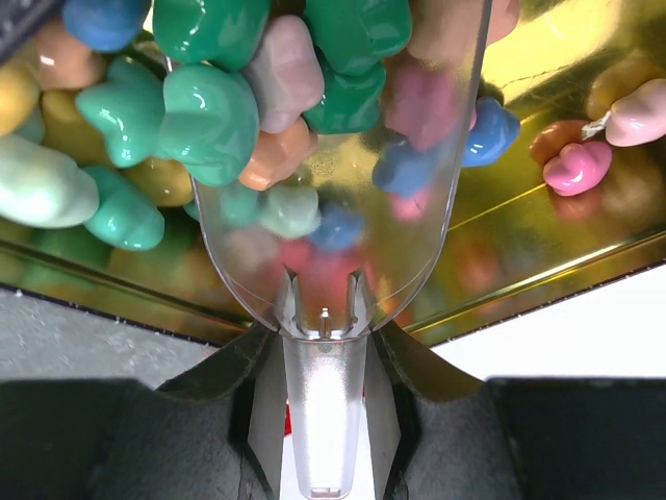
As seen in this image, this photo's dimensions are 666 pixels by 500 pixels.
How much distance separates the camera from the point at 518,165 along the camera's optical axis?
6.41 inches

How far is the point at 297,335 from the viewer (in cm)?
10.8

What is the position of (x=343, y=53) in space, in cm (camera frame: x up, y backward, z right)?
(3.8, -7.8, 0.2)

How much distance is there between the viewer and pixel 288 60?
0.077 m

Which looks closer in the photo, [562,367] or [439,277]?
[439,277]

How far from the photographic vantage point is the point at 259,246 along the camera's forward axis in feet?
0.319

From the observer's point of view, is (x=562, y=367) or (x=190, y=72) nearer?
(x=190, y=72)

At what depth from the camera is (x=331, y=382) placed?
0.385 ft

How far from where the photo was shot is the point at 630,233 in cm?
15.0

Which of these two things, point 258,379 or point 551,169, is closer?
point 258,379

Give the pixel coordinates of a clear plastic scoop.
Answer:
(325, 417)

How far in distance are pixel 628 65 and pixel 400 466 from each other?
0.145 metres

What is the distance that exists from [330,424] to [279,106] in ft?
0.306

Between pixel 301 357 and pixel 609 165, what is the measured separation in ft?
0.452

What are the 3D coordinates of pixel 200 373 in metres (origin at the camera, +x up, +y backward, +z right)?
(-0.024, -0.080, -0.026)

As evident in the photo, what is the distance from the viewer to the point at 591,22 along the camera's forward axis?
0.122 m

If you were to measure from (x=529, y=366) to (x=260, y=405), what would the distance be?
0.552 metres

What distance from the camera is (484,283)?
0.575 ft
